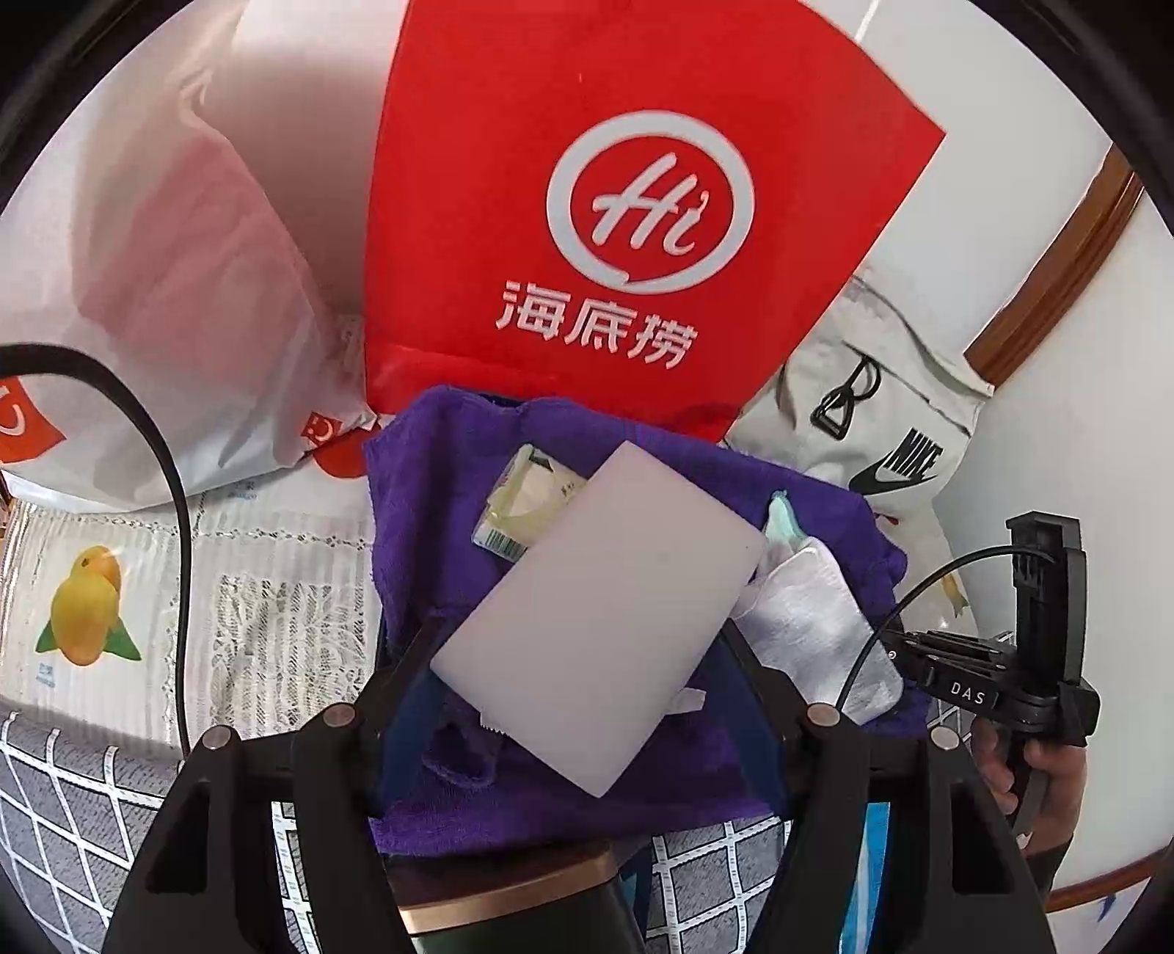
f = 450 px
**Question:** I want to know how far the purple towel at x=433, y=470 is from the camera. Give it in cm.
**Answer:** 20.4

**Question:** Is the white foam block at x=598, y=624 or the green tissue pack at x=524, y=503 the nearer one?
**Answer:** white foam block

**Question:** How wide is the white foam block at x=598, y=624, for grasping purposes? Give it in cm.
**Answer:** 5.0

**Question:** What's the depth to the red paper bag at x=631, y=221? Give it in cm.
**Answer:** 15.5

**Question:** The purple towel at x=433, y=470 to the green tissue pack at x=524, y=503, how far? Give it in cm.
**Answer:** 4.6

